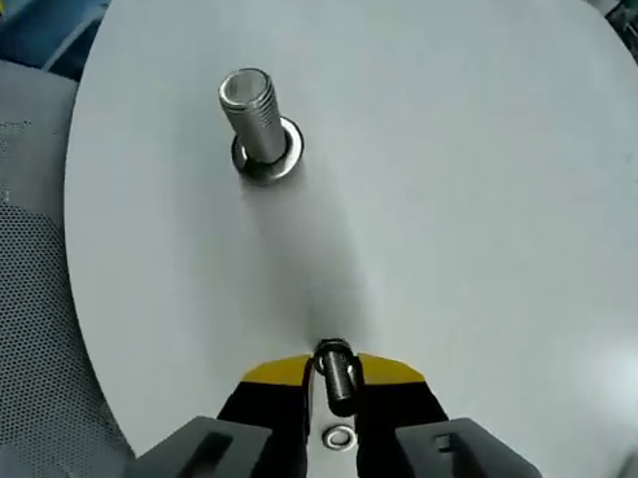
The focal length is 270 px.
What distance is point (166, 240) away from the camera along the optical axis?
5.57 inches

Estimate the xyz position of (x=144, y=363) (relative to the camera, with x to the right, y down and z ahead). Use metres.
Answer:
(-0.108, 0.077, 0.132)

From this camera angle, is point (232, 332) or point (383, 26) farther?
point (383, 26)

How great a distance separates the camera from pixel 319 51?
0.159 meters

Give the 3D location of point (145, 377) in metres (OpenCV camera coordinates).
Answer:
(-0.109, 0.087, 0.131)

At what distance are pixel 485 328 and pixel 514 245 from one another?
0.057 m

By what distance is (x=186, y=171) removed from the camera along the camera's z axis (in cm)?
14.6

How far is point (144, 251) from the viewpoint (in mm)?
140

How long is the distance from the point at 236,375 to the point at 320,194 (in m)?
0.110

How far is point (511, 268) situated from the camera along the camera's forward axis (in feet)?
0.474

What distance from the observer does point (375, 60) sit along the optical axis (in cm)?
15.9

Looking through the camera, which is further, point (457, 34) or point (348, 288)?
point (457, 34)

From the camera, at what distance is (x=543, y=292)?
143 mm

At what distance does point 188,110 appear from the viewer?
0.497 ft

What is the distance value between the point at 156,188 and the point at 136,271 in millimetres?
52

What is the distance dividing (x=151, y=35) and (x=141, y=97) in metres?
0.083

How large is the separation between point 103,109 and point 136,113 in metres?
0.045

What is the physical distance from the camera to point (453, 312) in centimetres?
14.1

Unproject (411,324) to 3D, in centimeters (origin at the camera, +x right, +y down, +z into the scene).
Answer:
(5.1, 4.7, 13.9)

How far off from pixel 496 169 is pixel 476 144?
2.1cm

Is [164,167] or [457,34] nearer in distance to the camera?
[164,167]
